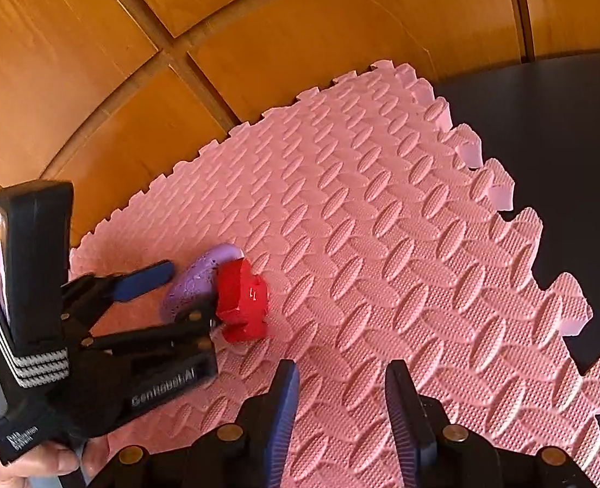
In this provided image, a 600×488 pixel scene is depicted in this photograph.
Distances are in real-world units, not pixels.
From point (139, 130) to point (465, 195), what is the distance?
383mm

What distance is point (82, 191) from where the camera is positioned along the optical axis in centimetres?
43.2

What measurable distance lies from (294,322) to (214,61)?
302 mm

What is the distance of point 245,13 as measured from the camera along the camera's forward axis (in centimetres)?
29.1

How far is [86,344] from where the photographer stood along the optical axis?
137 mm

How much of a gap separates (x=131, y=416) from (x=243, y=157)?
0.270 meters

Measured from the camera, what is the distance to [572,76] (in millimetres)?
220

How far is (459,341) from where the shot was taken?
5.48 inches

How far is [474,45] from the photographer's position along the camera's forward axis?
31.2 cm

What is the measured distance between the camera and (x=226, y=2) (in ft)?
0.915

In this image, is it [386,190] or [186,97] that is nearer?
[386,190]

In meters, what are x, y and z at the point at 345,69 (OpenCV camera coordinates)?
(0.046, -0.203, 0.348)

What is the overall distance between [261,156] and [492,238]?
228 mm

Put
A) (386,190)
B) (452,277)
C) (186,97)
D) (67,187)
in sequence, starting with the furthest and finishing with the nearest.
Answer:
(186,97), (386,190), (452,277), (67,187)

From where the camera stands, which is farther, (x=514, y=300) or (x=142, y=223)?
(x=142, y=223)

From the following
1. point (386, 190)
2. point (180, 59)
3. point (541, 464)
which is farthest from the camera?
point (180, 59)

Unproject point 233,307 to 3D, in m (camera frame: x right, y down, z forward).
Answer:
(-0.036, 0.033, 0.177)

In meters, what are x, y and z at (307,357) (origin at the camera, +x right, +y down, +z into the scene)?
(0.003, 0.061, 0.174)

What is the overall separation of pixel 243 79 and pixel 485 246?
316mm

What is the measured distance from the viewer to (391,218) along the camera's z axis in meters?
0.200

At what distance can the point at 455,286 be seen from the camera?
156 mm

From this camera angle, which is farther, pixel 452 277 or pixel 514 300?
pixel 452 277

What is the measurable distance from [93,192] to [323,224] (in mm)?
400
